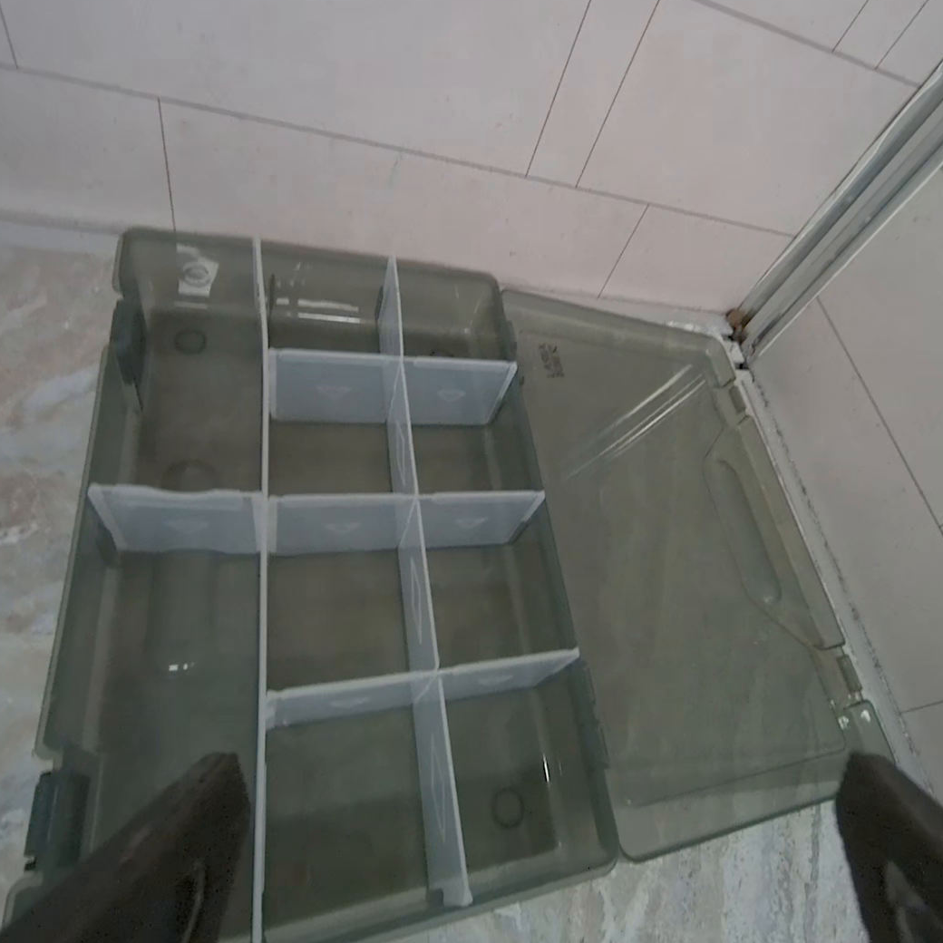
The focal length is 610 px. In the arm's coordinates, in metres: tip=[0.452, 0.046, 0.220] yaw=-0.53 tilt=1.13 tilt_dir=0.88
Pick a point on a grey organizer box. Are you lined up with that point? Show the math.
Grey organizer box: at (328, 578)
Going straight down, the gripper lands at: (374, 873)
Error right in the image ≈ -0.039 m
Error up in the image ≈ 0.112 m
Image right, in the arm's axes = (cos(yaw), sin(yaw)) = (cos(-0.53), sin(-0.53)) = (0.863, -0.506)
Image up, in the arm's axes = (-sin(yaw), cos(yaw)) = (0.506, 0.863)
Move = error right * image right + error up * image up = -0.039 * (0.863, -0.506) + 0.112 * (0.506, 0.863) = (0.023, 0.116) m
New position = tip + move = (0.452, 0.046) + (0.023, 0.116) = (0.475, 0.162) m
Distance to move = sqrt(0.023^2 + 0.116^2) = 0.118 m
Lined up (within 0.02 m)? 0.118 >= 0.02, so no
